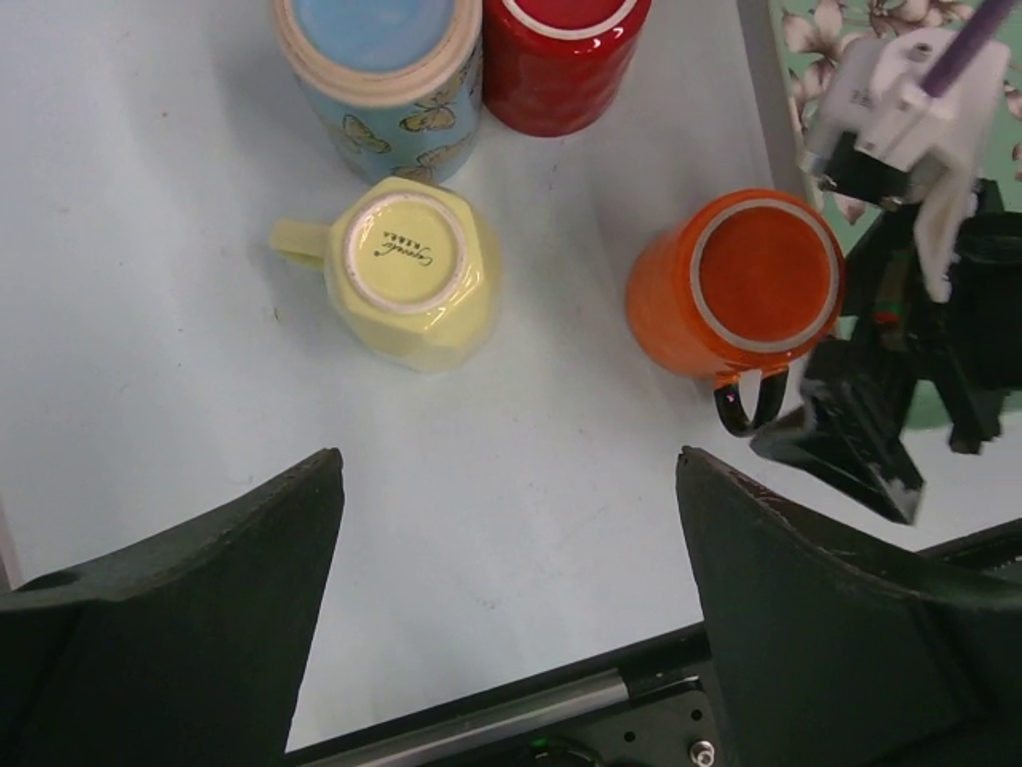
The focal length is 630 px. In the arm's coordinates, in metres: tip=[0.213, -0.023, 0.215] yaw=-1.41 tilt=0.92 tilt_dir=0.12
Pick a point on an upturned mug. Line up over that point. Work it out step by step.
Upturned mug: at (751, 280)
Where the gripper would land: (497, 432)
Gap right in the image ≈ 0.116 m
Gap up in the image ≈ 0.070 m
Image right, in the arm's axes = (cos(yaw), sin(yaw)) = (cos(-1.41), sin(-1.41)) = (0.160, -0.987)
Image up, in the arm's axes = (-sin(yaw), cos(yaw)) = (0.987, 0.160)
Move = gap right × image right + gap up × image up = 0.116 × (0.160, -0.987) + 0.070 × (0.987, 0.160) = (0.088, -0.103) m
Goal = tip + move = (0.213, -0.023) + (0.088, -0.103) = (0.301, -0.126) m
Distance to move = √(0.088² + (-0.103)²) = 0.135 m
Lined up already (within 0.02 m)? 0.135 ≥ 0.02, so no
